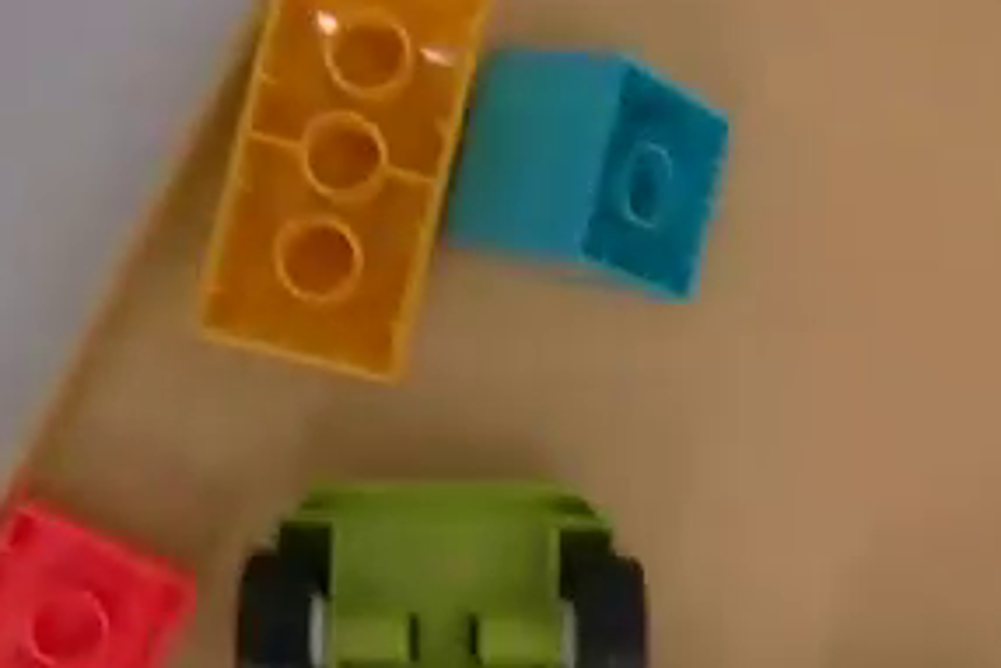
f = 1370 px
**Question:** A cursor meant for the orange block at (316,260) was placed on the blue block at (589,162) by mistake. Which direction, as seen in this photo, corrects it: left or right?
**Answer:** Left

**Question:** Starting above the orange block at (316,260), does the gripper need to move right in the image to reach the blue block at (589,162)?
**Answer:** Yes

